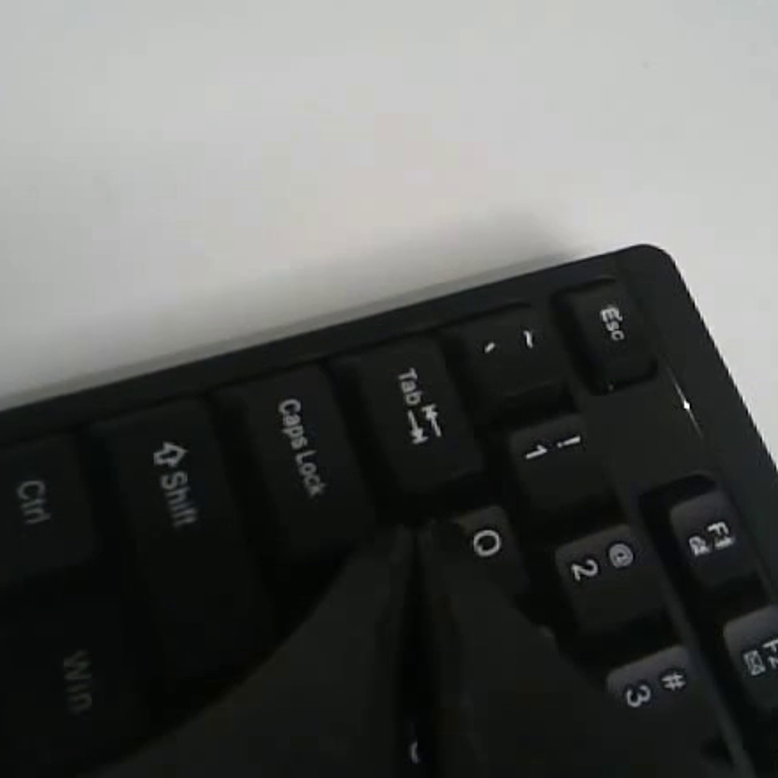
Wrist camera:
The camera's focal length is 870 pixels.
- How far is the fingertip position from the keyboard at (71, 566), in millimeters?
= 47
